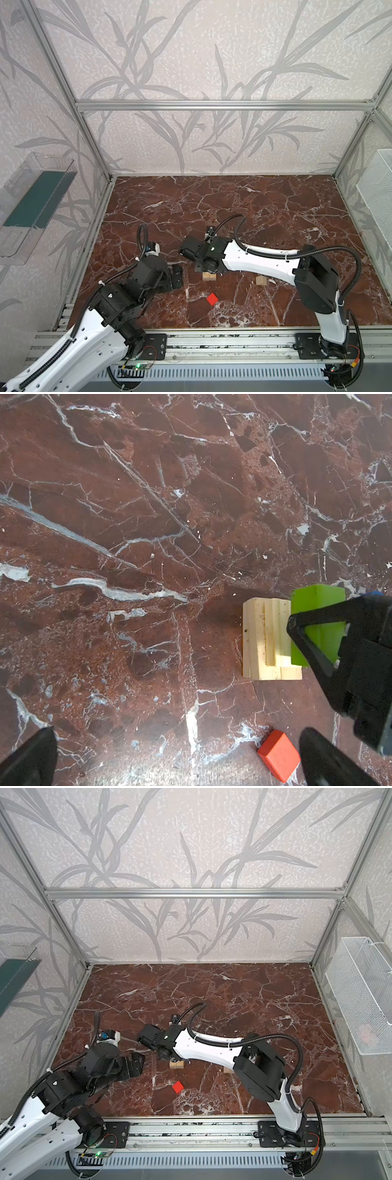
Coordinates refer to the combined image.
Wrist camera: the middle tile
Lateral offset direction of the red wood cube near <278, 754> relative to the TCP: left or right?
Looks like right.
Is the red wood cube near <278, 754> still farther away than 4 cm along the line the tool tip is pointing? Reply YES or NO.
YES
